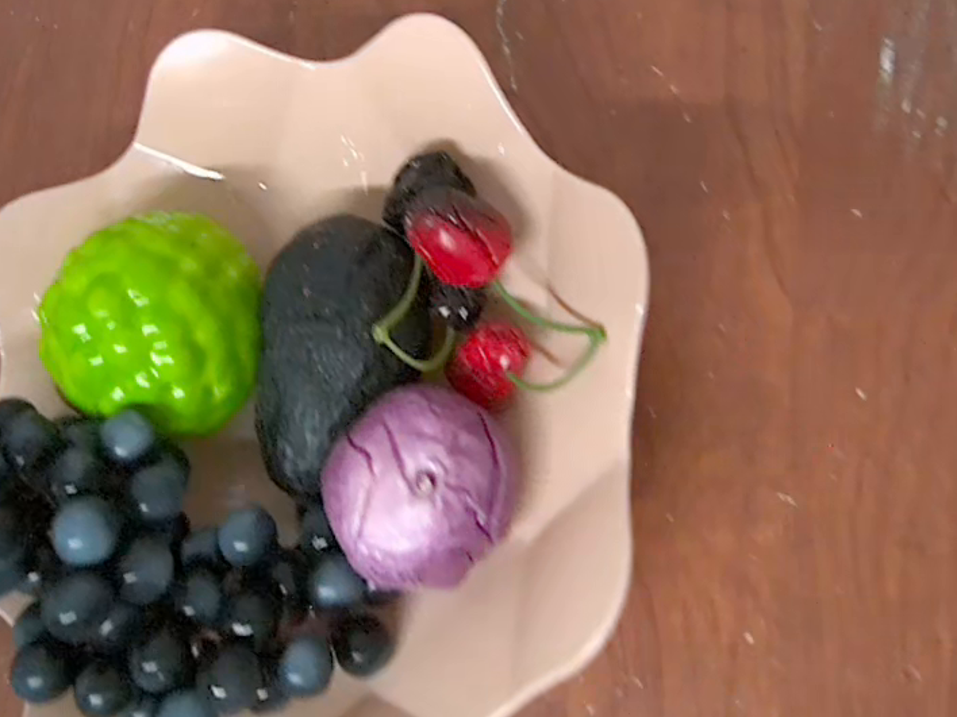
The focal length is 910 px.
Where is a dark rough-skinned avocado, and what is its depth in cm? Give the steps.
Location: (329, 290)
Edge pixels: (263, 354), (402, 361)
Apparent span = √((402 - 263)² + (361 - 354)²) = 139 px
Real span ≈ 4.6 cm
Distance from the camera = focal length × real span / apparent span = 910 × 4.6 / 139 = 30.1 cm
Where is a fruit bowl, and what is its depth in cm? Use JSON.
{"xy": [275, 139], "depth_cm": 34.4}
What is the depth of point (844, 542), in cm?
29.0
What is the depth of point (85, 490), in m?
0.272
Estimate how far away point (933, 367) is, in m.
0.295
